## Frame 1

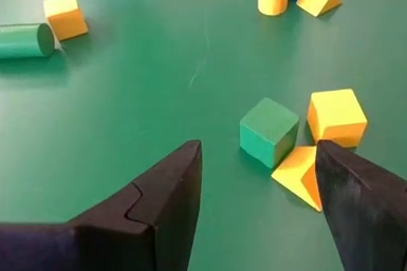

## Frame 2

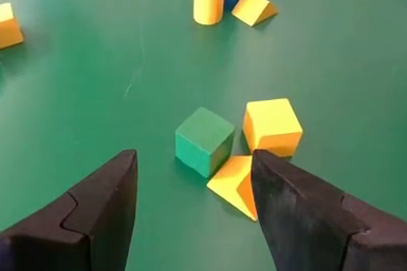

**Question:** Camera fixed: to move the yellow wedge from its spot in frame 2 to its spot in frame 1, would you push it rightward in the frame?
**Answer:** Yes.

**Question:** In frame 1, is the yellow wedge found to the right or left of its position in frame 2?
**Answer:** Right.

